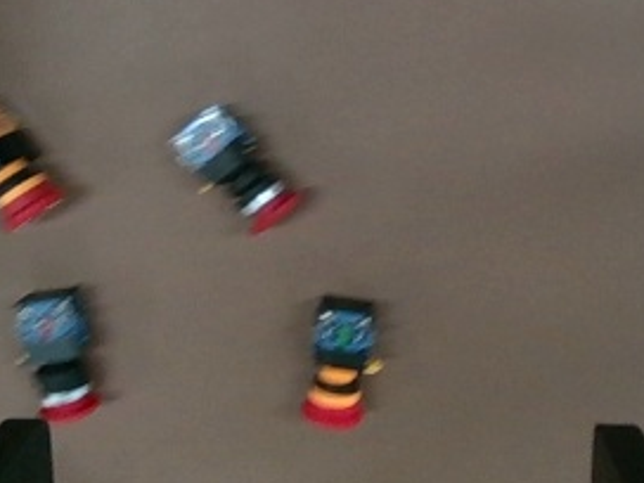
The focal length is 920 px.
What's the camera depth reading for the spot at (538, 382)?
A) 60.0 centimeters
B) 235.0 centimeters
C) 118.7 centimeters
A

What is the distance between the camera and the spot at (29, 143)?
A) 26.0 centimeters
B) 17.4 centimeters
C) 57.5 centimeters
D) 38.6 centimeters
C

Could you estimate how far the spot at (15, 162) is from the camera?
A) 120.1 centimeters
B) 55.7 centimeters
B

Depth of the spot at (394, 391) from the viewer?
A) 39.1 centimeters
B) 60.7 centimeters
B

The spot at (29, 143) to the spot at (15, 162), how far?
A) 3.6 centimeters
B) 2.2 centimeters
B

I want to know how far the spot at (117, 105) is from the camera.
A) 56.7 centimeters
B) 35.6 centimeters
A

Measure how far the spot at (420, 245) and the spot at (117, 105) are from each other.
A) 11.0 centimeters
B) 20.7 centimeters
B

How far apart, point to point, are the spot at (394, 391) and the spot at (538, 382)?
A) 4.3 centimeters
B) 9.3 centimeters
B

